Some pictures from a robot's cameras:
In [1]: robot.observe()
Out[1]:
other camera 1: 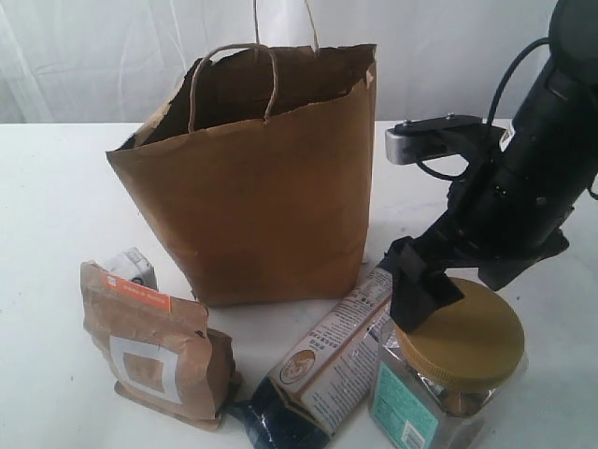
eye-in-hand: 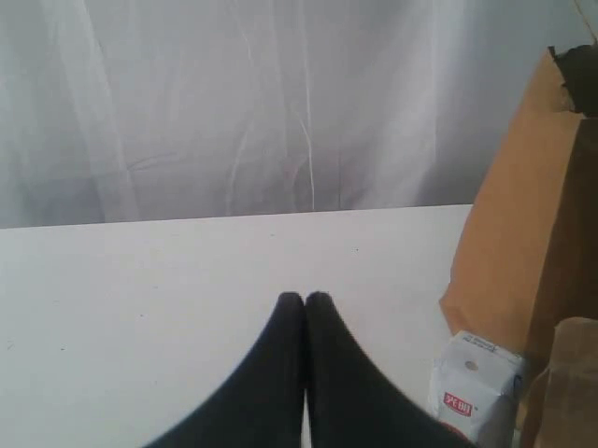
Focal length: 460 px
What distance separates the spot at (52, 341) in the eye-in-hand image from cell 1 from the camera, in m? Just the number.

0.466

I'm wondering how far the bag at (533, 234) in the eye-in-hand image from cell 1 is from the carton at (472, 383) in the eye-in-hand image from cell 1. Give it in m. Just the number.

0.096

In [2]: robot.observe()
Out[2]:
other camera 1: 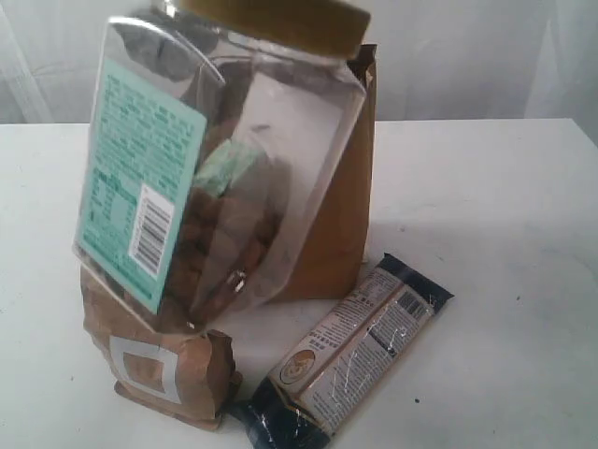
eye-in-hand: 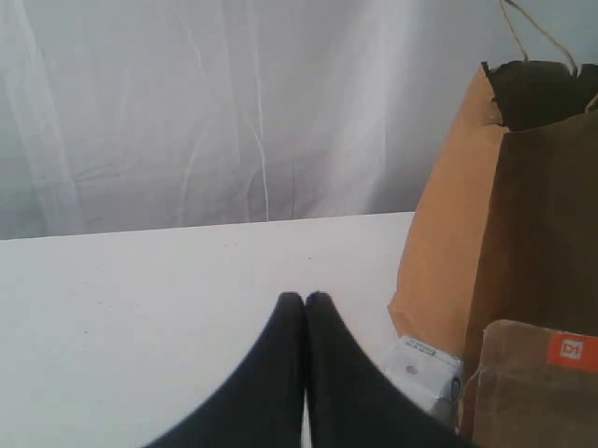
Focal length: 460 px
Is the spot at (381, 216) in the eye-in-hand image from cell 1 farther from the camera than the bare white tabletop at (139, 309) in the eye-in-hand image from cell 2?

Yes.

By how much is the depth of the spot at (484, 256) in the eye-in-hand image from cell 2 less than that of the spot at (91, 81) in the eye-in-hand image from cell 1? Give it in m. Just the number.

0.449

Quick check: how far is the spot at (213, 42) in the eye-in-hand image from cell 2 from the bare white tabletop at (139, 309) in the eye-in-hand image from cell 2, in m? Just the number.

0.412

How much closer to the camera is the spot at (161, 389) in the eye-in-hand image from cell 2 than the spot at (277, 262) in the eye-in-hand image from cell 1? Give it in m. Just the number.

0.186

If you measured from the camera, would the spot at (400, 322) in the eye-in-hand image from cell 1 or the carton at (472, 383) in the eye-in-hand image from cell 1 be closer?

carton at (472, 383) in the eye-in-hand image from cell 1

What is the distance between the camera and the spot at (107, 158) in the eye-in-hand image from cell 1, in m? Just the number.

0.775

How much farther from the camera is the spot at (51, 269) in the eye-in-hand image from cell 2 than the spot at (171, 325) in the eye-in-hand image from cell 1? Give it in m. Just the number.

0.118

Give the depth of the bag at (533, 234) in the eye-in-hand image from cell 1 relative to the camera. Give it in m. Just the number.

0.283

